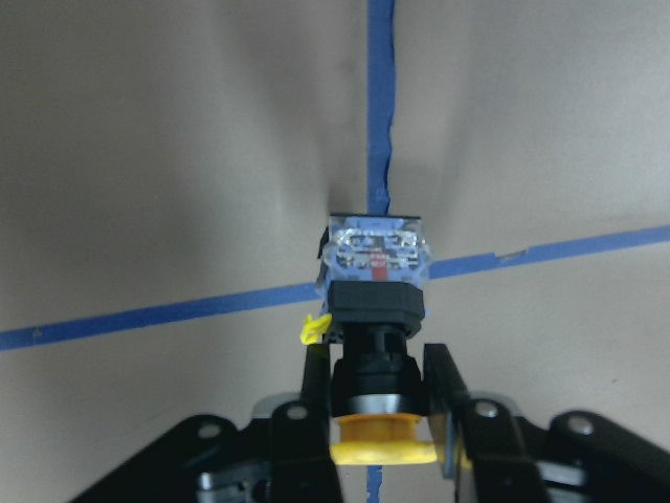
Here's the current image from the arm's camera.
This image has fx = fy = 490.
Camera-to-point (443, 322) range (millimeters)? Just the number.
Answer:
229
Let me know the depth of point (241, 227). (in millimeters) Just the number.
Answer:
185
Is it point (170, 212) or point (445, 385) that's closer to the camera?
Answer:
point (445, 385)
